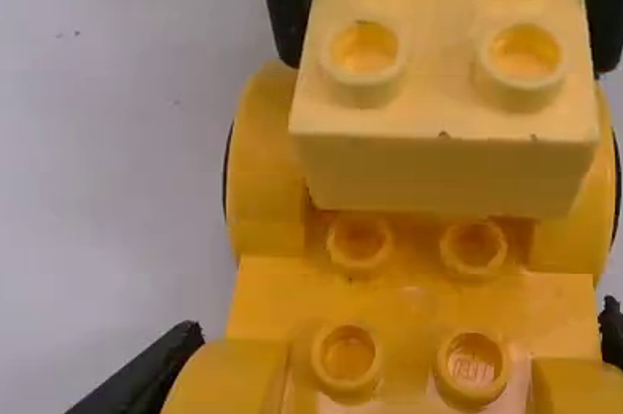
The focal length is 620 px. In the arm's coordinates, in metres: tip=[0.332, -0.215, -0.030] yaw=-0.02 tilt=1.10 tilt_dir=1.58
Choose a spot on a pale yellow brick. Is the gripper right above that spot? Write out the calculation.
Pale yellow brick: pixel (442, 2)
Spot straight below the gripper: (402, 352)
Offset right in the picture ≈ 0.007 m
Offset up in the picture ≈ 0.028 m
Picture right, in the arm's axes = (cos(yaw), sin(yaw)) = (cos(-0.02), sin(-0.02)) = (1.000, -0.020)
Picture up, in the arm's axes = (-sin(yaw), cos(yaw)) = (0.020, 1.000)
Move = offset right × picture right + offset up × picture up = 0.007 × (1.000, -0.020) + 0.028 × (0.020, 1.000) = (0.008, 0.028) m
Goal = tip + move = (0.332, -0.215) + (0.008, 0.028) = (0.340, -0.187) m
Length of the move = √(0.008² + 0.028²) = 0.029 m
Lined up (within 0.02 m)? 0.029 ≥ 0.02, so no
